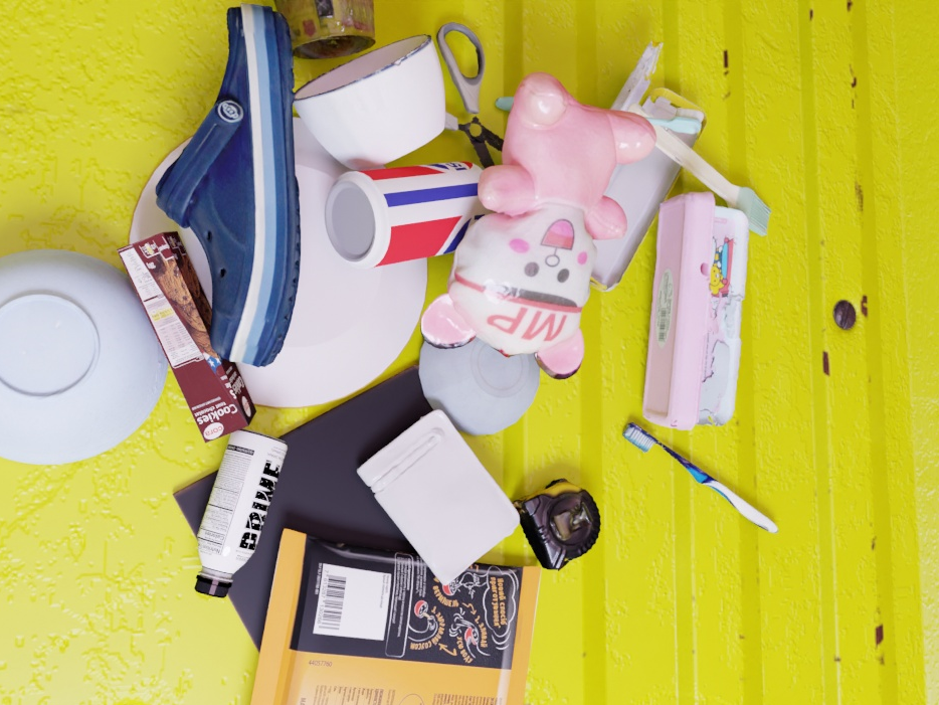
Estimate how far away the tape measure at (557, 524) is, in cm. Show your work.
Opposite edges: (546, 486), (584, 554)
Physical span across the line of sight ≈ 6.5 cm
Span in the image = √((584 − 546)² + (554 − 486)²) = 78 px
Focal length ≈ 920 px
Depth = focal length × physical span ÷ span in the image = 920 × 6.5 ÷ 78 = 76.7 cm
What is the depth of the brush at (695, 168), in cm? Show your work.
Opposite edges: (630, 104), (768, 225)
Physical span across the line of sight ≈ 16.6 cm
Span in the image = √((768 − 630)² + (225 − 104)²) = 184 px
Depth = focal length × physical span ÷ span in the image = 920 × 16.6 ÷ 184 = 83.0 cm
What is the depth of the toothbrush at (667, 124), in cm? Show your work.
Opposite edges: (495, 102), (703, 127)
Physical span across the line of sight ≈ 17.3 cm
Span in the image = √((703 − 495)² + (127 − 102)²) = 209 px
Depth = focal length × physical span ÷ span in the image = 920 × 17.3 ÷ 209 = 76.2 cm
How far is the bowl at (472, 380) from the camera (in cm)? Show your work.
Opposite edges: (418, 371), (541, 371)
Physical span across the line of sight ≈ 10.0 cm
Span in the image = 541 − 418 = 123 px
Depth = focal length × physical span ÷ span in the image = 920 × 10.0 ÷ 123 = 74.8 cm
